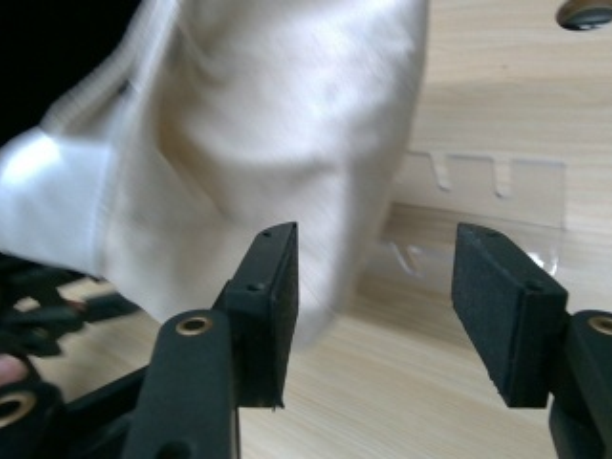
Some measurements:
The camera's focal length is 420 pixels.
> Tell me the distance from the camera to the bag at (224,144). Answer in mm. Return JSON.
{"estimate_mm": 190}
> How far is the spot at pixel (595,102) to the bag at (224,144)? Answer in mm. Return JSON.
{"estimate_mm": 269}
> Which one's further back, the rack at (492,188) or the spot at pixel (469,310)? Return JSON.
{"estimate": "rack at (492,188)"}
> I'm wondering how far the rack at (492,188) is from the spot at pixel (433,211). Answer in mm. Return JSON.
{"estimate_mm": 46}
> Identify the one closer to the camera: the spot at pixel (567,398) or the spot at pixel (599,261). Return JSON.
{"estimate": "spot at pixel (567,398)"}
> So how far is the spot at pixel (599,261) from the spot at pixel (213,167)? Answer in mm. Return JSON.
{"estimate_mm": 227}
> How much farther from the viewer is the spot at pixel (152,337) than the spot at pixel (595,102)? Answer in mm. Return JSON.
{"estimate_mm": 111}
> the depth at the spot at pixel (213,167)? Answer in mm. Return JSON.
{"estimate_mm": 194}
